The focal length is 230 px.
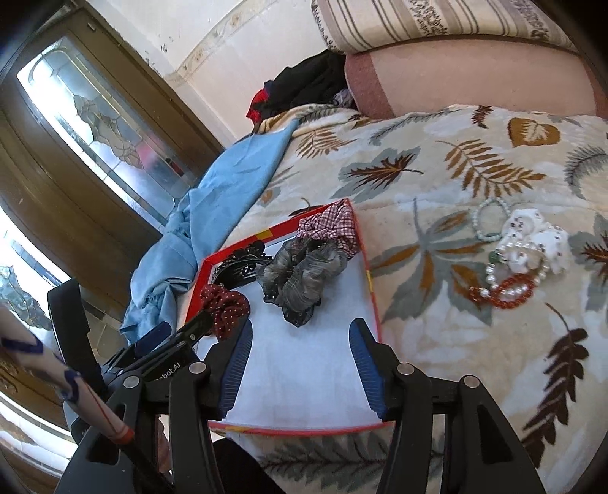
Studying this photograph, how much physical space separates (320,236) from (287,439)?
219 mm

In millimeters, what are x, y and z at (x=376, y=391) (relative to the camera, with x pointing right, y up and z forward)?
(28, -48, 74)

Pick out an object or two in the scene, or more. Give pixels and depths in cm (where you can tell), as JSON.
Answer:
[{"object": "dark red dotted scrunchie", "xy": [225, 304], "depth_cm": 27.7}, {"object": "pink cushion", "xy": [474, 76]}, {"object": "red-rimmed box lid", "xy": [310, 367], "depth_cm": 20.7}, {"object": "white scrunchie", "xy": [532, 236]}, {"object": "blue cloth", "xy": [198, 227], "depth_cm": 48.3}, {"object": "grey scrunchie", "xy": [299, 274], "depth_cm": 20.3}]

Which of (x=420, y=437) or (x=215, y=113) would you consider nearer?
(x=420, y=437)

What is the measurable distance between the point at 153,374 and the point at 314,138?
0.559 metres

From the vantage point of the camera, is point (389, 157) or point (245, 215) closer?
point (389, 157)

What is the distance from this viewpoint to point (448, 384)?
0.217ft

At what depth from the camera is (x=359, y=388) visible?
175 millimetres

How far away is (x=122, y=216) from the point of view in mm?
791

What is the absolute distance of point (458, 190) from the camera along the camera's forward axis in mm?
236

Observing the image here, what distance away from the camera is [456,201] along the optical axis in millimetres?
231

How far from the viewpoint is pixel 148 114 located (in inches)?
31.06

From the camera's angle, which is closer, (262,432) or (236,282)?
(262,432)

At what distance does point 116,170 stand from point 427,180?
3.717 ft

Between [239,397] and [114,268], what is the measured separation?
93.8 centimetres

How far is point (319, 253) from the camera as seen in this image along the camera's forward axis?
208mm

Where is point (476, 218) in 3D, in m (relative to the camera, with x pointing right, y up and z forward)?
(0.200, 0.049, 0.206)

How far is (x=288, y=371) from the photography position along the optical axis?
0.214 meters
